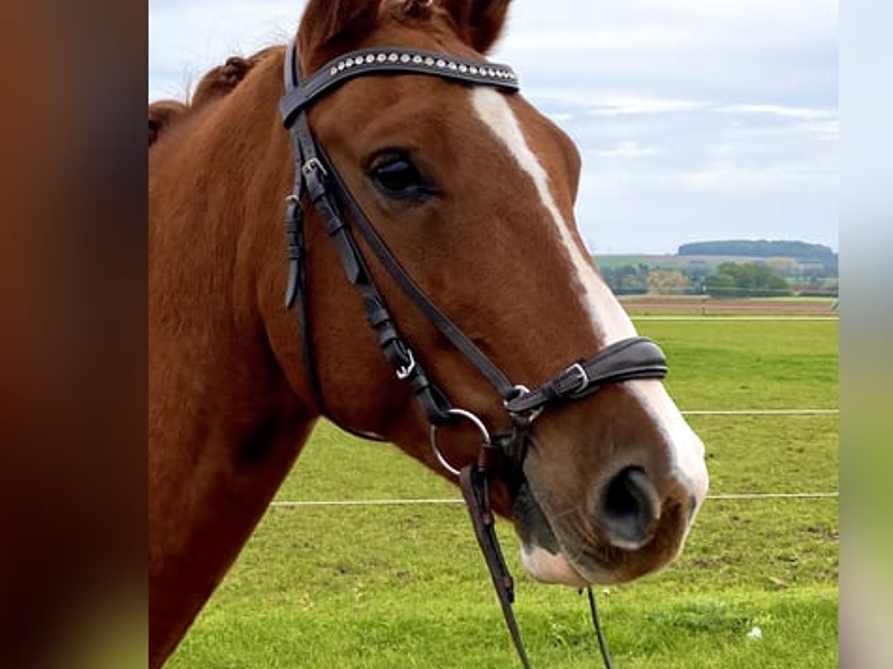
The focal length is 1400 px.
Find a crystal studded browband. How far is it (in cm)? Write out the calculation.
Pixel: (391, 64)
Opposite edges: (282, 96), (510, 68)
Apparent size = sqrt((510 - 282)**2 + (96 - 68)**2) = 230 px
Real size ~ 24.0 cm
Depth = focal length * real size / apparent size = 1400 * 24.0 / 230 = 146.1 cm
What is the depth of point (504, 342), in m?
1.39
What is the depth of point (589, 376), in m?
1.33
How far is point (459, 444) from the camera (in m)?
1.44
